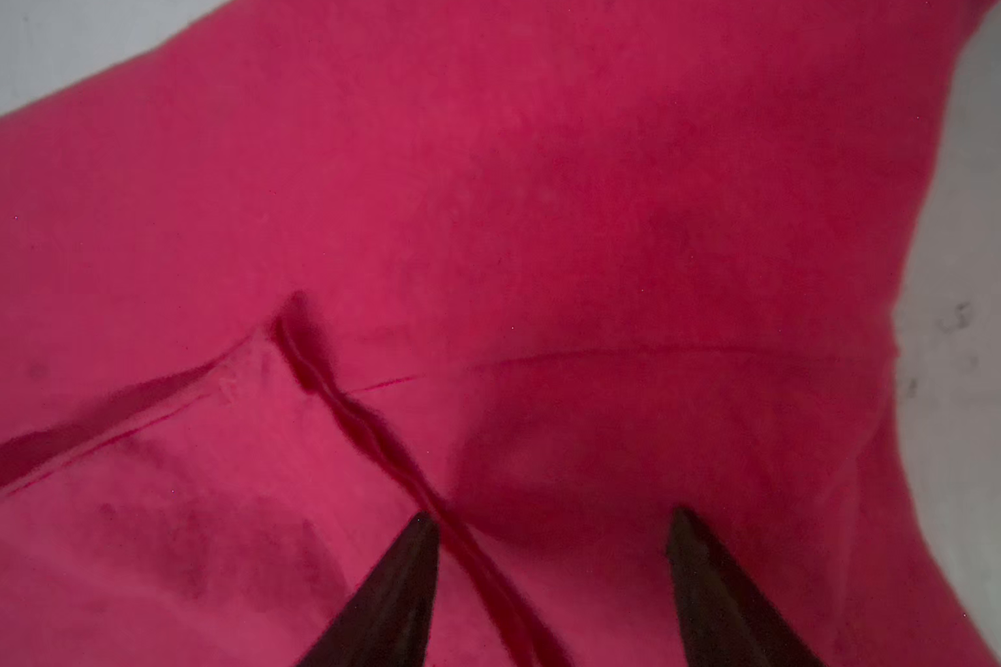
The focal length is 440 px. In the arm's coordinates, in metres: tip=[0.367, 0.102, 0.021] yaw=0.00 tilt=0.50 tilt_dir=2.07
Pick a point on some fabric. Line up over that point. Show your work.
Fabric: at (558, 135)
Spot straight below the gripper: (550, 527)
Offset right in the picture ≈ 0.002 m
Offset up in the picture ≈ 0.081 m
Picture right, in the arm's axes = (cos(yaw), sin(yaw)) = (cos(0.00), sin(0.00)) = (1.000, 0.000)
Picture up, in the arm's axes = (-sin(yaw), cos(yaw)) = (0.000, 1.000)
Move = offset right * picture right + offset up * picture up = 0.002 * (1.000, 0.000) + 0.081 * (0.000, 1.000) = (0.002, 0.081) m
Target = tip + move = (0.367, 0.102) + (0.002, 0.081) = (0.369, 0.183) m
Distance to move = sqrt(0.002^2 + 0.081^2) = 0.081 m
Lined up to begin with (within 0.02 m)? 0.081 >= 0.02, so no
